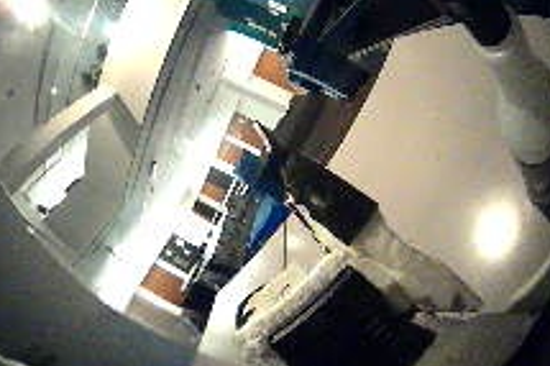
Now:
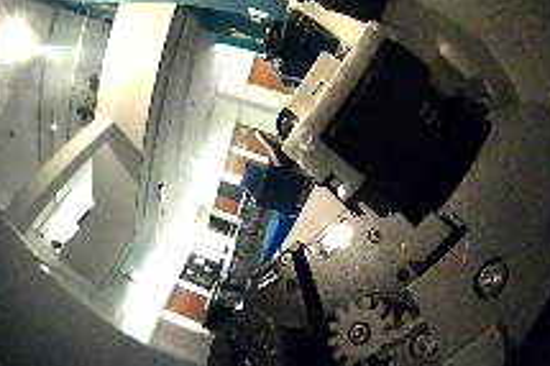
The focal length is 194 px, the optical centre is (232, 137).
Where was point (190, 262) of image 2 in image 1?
[171, 243]
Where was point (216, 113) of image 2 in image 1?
[216, 100]
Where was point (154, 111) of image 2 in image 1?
[159, 88]
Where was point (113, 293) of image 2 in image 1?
[94, 263]
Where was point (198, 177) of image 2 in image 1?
[190, 160]
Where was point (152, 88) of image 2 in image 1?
[160, 64]
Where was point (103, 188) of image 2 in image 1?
[96, 157]
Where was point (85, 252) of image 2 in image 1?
[70, 220]
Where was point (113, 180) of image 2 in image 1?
[108, 151]
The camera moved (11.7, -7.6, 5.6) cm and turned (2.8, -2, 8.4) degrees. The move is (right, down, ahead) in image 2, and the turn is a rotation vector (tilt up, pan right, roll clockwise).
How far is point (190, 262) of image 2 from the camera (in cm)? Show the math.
In image 1: (171, 243)
Lens distortion: too large to triangulate
Depth: about 584.8 cm
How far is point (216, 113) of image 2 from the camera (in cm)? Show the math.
In image 1: (216, 100)
Lens distortion: small
With the camera's turn undone = (216, 100) rotated by (-2.8, 2, -8.4) degrees = (218, 112)
Disparity in x = 218 - 216 = 2 px, too small to triangulate
Depth: about 638.9 cm
